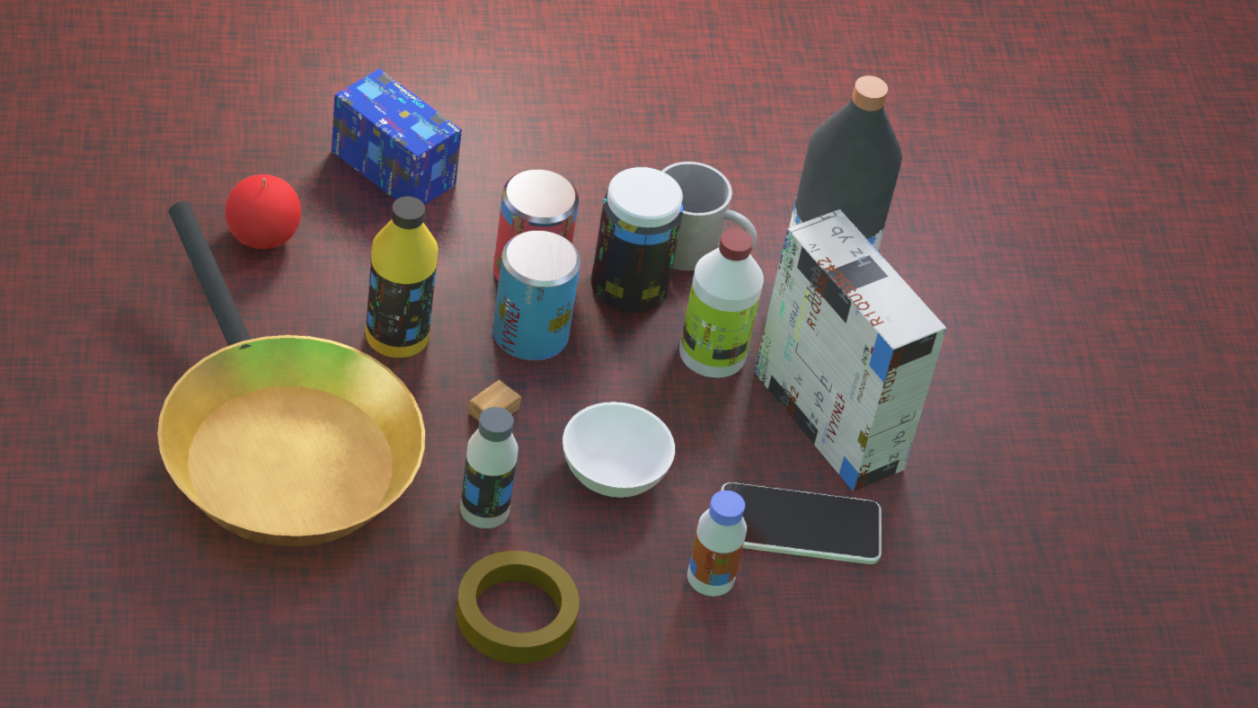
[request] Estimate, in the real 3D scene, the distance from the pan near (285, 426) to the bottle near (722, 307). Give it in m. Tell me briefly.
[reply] That's roughly 0.42 metres.
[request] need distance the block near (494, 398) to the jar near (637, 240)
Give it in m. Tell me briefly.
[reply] About 0.21 metres apart.
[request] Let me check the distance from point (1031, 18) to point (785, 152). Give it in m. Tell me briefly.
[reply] It's about 0.39 metres.
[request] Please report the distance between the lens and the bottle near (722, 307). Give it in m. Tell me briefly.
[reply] Maybe 2.60 metres.
